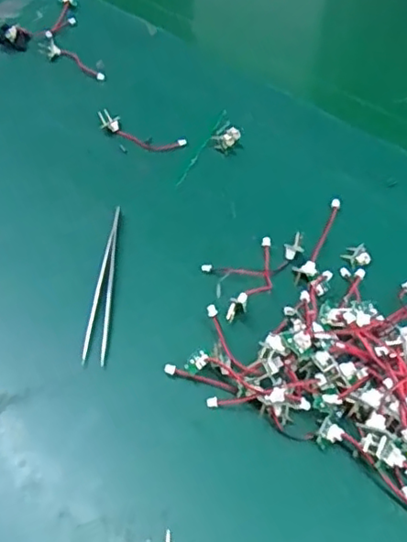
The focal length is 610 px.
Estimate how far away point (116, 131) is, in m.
0.414
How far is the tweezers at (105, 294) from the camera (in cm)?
33.9
